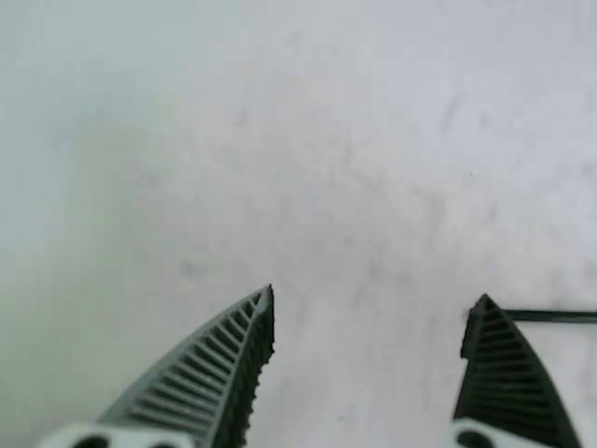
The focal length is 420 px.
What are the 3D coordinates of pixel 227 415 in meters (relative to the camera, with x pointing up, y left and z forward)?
(-0.040, 0.013, 0.087)

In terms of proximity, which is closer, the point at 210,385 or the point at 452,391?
the point at 210,385

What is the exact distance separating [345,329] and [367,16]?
12.9cm

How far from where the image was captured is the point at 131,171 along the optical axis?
17.7cm

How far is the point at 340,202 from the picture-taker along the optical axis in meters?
0.168

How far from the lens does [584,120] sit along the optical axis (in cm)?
16.6

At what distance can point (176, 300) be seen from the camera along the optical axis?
0.545ft

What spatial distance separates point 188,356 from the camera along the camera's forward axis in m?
0.097

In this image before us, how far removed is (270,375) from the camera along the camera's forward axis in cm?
15.9

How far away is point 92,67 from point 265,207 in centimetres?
9.9

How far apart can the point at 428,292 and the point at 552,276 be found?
0.151 ft

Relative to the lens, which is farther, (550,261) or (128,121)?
(128,121)

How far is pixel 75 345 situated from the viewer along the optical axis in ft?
0.543

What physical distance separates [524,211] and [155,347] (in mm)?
151

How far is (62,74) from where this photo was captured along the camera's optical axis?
0.611ft

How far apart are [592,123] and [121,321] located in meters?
0.200

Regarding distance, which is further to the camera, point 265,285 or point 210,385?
point 265,285

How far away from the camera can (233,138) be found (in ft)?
0.577

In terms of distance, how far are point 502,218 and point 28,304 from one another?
189mm

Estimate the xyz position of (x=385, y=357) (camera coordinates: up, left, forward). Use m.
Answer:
(-0.051, -0.036, 0.158)

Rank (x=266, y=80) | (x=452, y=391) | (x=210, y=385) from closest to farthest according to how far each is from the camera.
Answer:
(x=210, y=385) → (x=452, y=391) → (x=266, y=80)

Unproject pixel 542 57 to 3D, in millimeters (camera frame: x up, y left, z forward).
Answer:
(65, -102, 171)

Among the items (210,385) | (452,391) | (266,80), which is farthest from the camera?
(266,80)
